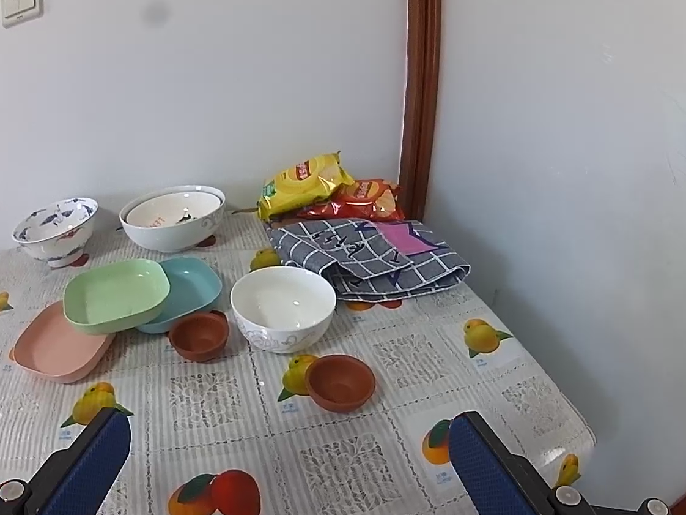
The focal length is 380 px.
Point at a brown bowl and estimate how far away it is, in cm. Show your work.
Pixel: (341, 383)
Edges: (307, 383), (375, 383)
Span in pixels = 375 - 307 = 68 px
Actual span ≈ 7.0 cm
Depth = focal length * actual span / span in pixels = 380 * 7.0 / 68 = 39.1 cm
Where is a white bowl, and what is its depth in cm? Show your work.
Pixel: (283, 308)
Edges: (232, 310), (334, 310)
Span in pixels = 334 - 232 = 102 px
Actual span ≈ 11.8 cm
Depth = focal length * actual span / span in pixels = 380 * 11.8 / 102 = 44.0 cm
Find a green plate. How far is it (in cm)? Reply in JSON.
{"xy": [123, 294], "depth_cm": 47.8}
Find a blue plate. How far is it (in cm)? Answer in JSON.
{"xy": [195, 283], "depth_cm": 54.2}
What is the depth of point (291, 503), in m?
0.299
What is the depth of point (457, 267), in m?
0.507
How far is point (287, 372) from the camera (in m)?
0.423
